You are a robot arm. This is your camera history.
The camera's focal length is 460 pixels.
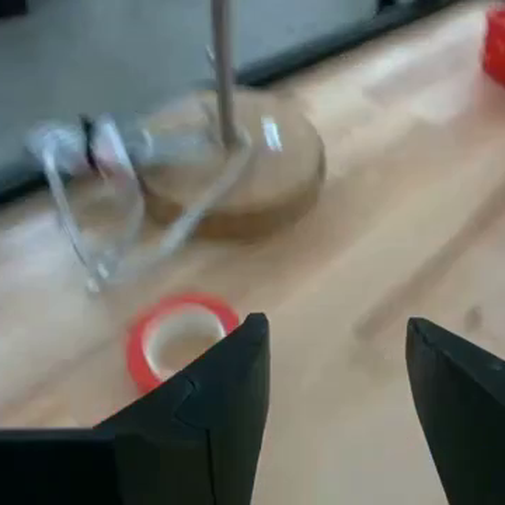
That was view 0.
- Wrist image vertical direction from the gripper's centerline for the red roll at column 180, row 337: down
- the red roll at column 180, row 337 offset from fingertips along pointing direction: 14.1 cm
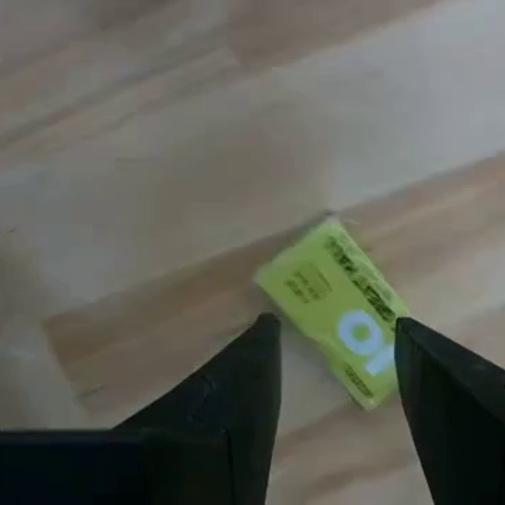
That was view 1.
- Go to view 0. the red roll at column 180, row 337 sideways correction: 8.1 cm left
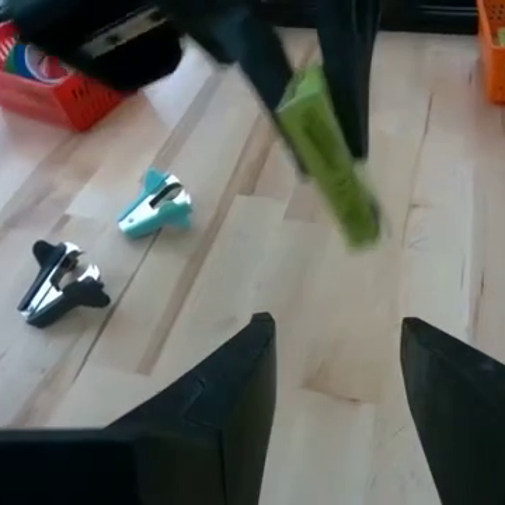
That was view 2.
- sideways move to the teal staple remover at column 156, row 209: 11.4 cm left
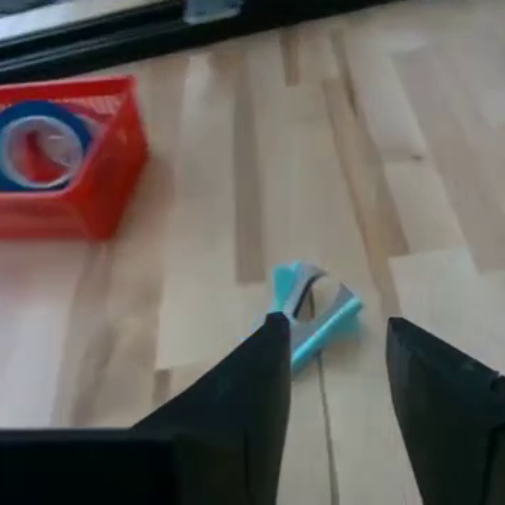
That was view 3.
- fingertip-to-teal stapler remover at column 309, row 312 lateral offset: 0.5 cm left
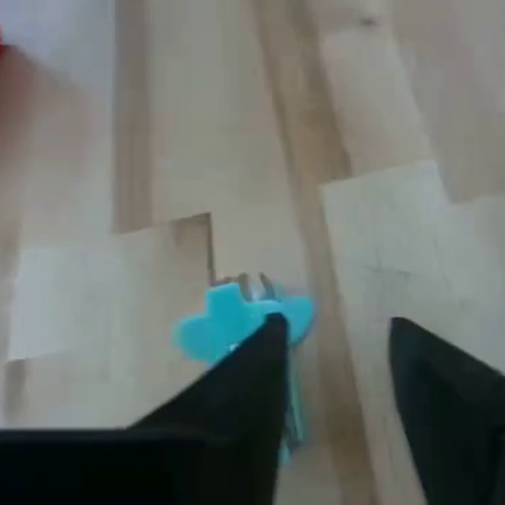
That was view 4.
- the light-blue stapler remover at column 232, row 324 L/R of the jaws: left
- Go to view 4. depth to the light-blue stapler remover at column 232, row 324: 13.5 cm
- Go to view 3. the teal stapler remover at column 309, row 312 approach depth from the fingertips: 11.3 cm
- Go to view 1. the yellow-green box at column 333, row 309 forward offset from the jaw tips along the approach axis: 3.0 cm
